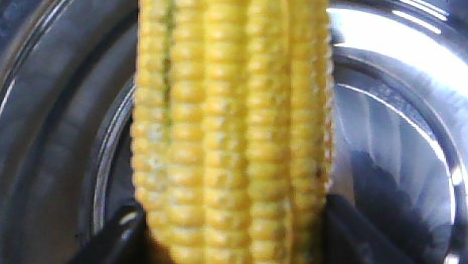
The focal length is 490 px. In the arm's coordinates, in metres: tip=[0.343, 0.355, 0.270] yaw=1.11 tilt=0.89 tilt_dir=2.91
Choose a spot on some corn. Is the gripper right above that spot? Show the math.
Corn: at (232, 126)
Going straight down, the gripper lands at: (232, 232)
Gap right in the image ≈ 0.011 m
Gap up in the image ≈ 0.010 m
Image right, in the arm's axes = (cos(yaw), sin(yaw)) = (cos(1.11), sin(1.11)) = (0.445, 0.896)
Image up, in the arm's axes = (-sin(yaw), cos(yaw)) = (-0.896, 0.445)
Move = gap right · image right + gap up · image up = 0.011 · (0.445, 0.896) + 0.010 · (-0.896, 0.445) = (-0.004, 0.014) m
Goal = tip + move = (0.343, 0.355) + (-0.004, 0.014) = (0.339, 0.369) m
Distance to move = √((-0.004)² + 0.014²) = 0.015 m
Lined up (within 0.02 m)? 0.015 < 0.02, so yes
